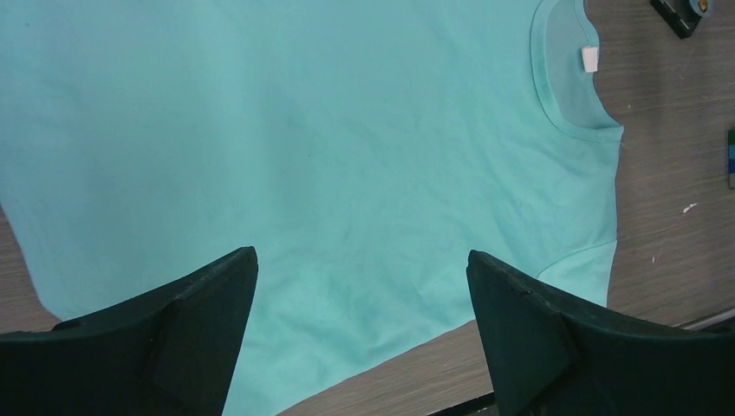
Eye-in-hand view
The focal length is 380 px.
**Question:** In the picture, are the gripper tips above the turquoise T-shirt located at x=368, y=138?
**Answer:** No

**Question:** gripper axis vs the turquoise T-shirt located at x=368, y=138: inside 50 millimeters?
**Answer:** No

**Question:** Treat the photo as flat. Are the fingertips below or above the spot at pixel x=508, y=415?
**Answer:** Above

